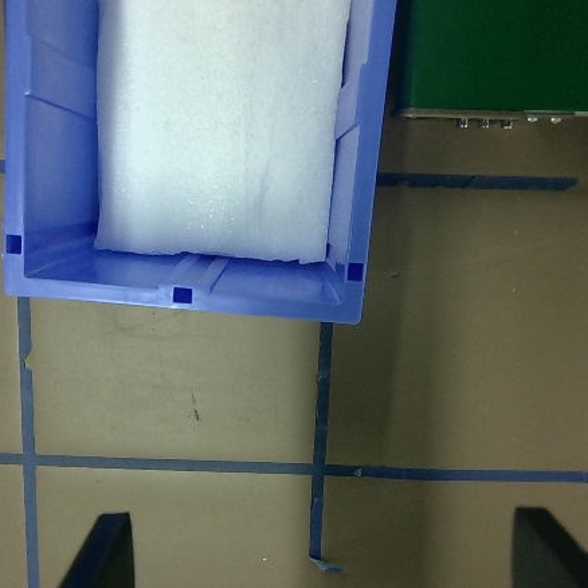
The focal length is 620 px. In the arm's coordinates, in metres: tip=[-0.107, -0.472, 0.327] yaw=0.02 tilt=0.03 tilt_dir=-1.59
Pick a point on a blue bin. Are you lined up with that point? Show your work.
Blue bin: at (53, 261)
Going straight down, the gripper lands at: (288, 314)
Offset right in the image ≈ -0.147 m
Offset up in the image ≈ 0.054 m
Image right, in the arm's axes = (cos(yaw), sin(yaw)) = (cos(0.02), sin(0.02)) = (1.000, 0.020)
Image up, in the arm's axes = (-sin(yaw), cos(yaw)) = (-0.020, 1.000)
Move = offset right × image right + offset up × image up = -0.147 × (1.000, 0.020) + 0.054 × (-0.020, 1.000) = (-0.148, 0.051) m
New position = tip + move = (-0.107, -0.472) + (-0.148, 0.051) = (-0.255, -0.421) m
Length of the move = √((-0.148)² + 0.051²) = 0.157 m
Lined up (within 0.02 m)? 0.157 ≥ 0.02, so no
